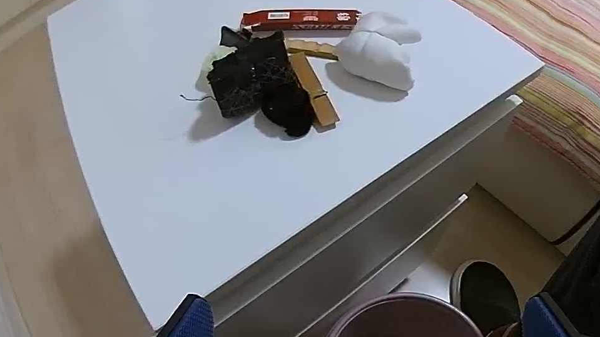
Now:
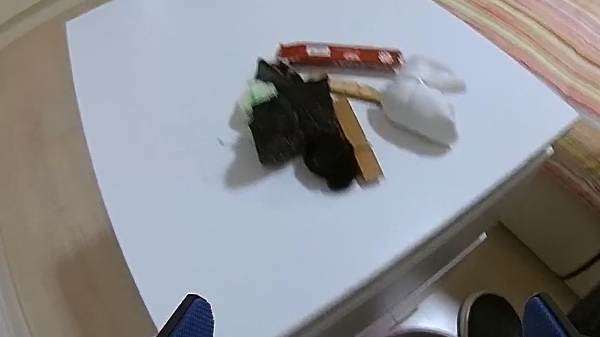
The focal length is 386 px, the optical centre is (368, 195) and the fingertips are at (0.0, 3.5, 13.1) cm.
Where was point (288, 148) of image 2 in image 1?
[246, 100]
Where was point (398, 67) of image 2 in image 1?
[354, 24]
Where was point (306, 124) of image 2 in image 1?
[263, 76]
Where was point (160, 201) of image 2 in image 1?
[130, 160]
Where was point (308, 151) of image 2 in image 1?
[265, 101]
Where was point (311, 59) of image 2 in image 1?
[272, 23]
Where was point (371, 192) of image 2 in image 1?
[327, 136]
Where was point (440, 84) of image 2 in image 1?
[394, 34]
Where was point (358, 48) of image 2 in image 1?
[317, 10]
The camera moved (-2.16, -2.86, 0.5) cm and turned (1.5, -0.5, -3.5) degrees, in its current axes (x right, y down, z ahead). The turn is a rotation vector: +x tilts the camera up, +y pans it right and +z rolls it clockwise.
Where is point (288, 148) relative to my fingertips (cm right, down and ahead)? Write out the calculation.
Same point in image 1: (246, 100)
Lens distortion: too large to triangulate
Estimated depth ≈ 21.3 cm
Right of the camera = (x − centre x) × depth / focal length = (288 − 368) × 21.3 / 386 = -4.4 cm
Down from the camera = (y − centre y) × depth / focal length = (148 − 195) × 21.3 / 386 = -2.6 cm
Offset = (right, down, depth) − fingertips = (-4.4, -2.6, 21.3) − (0.0, 3.5, 13.1) = (-4.4, -6.1, 8.2) cm
Between the fingers? no
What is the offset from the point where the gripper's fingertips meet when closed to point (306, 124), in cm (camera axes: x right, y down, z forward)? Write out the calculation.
Same point in image 1: (263, 76)
Lens distortion: too large to triangulate
Estimated depth ≈ 21.3 cm
Right of the camera = (x − centre x) × depth / focal length = (306 − 368) × 21.3 / 386 = -3.4 cm
Down from the camera = (y − centre y) × depth / focal length = (124 − 195) × 21.3 / 386 = -3.9 cm
Offset = (right, down, depth) − fingertips = (-3.4, -3.9, 21.3) − (0.0, 3.5, 13.1) = (-3.4, -7.4, 8.2) cm
Between the fingers? no
